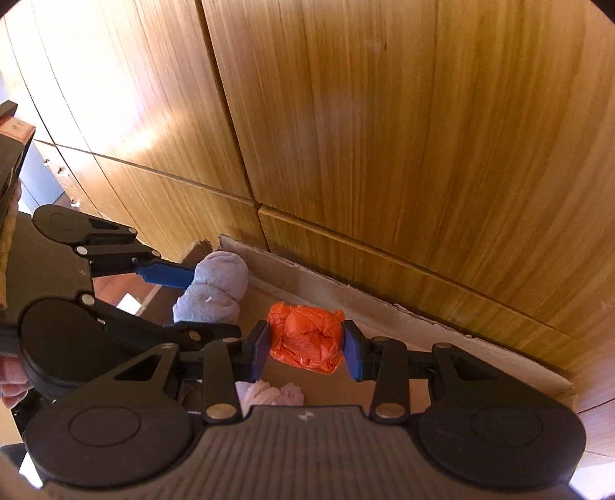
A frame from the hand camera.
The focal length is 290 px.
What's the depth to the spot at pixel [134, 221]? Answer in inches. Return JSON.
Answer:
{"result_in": 15.4}
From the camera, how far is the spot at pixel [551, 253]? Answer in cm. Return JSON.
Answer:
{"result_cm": 8.2}
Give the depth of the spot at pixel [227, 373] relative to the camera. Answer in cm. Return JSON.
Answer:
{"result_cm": 7.0}
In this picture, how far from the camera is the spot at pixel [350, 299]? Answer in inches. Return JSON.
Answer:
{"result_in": 7.1}
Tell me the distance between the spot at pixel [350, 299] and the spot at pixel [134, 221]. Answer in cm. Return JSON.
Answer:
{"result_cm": 38.5}
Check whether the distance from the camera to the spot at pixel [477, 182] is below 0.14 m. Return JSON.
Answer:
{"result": true}
